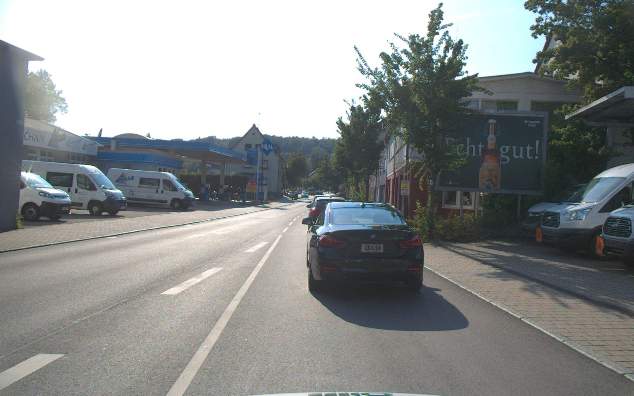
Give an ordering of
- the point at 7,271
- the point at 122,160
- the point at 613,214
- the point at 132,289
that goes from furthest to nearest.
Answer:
the point at 122,160
the point at 613,214
the point at 7,271
the point at 132,289

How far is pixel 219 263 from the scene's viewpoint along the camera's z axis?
11.5m

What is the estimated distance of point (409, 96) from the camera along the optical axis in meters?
16.3

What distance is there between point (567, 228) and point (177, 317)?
412 inches

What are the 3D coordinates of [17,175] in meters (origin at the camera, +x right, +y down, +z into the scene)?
(-10.02, -0.60, 17.53)

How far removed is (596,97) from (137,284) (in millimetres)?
16140

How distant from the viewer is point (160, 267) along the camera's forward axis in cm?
1080

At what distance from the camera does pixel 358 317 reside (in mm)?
6667

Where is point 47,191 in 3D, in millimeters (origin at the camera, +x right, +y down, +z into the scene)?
(-10921, -111, 21212)

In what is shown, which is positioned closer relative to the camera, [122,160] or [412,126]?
[412,126]

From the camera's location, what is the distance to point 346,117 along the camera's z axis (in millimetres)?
36834

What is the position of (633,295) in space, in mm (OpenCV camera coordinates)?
(4909, 1514, 8420)

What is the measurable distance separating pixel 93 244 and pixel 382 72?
10.2 m

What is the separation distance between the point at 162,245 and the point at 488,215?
441 inches

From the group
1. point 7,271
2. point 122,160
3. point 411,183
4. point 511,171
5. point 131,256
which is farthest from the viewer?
point 122,160

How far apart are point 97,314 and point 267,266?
476 centimetres

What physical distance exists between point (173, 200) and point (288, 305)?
31319 mm

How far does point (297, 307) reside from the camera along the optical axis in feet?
23.8

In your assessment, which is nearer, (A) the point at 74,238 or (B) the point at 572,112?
(A) the point at 74,238

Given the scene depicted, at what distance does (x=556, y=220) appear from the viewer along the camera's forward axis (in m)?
14.0

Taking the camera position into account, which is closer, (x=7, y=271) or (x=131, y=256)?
(x=7, y=271)

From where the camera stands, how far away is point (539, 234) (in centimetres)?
1457

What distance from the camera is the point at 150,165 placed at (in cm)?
4018
